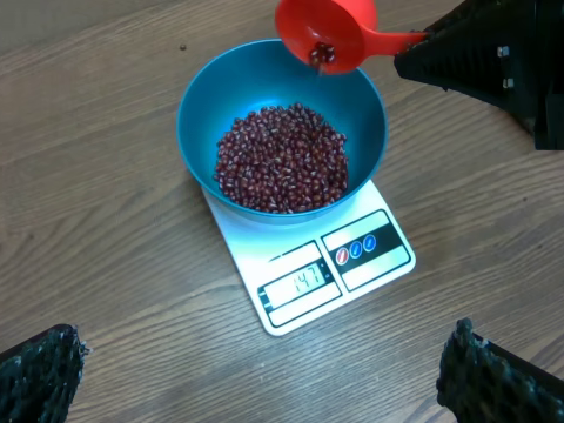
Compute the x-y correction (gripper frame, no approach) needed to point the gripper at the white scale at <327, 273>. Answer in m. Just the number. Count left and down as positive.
[-0.053, 0.127]
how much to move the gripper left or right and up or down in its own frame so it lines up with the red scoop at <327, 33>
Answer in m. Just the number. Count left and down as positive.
[-0.038, -0.068]
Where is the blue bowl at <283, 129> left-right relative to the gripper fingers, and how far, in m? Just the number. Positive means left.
-0.015
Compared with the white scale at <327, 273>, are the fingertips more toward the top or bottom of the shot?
bottom
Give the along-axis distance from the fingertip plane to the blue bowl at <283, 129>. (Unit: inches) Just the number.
11.4
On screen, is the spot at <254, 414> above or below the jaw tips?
below
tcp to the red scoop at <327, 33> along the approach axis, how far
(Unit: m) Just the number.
0.197
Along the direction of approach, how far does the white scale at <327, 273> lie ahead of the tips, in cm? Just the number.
21.3
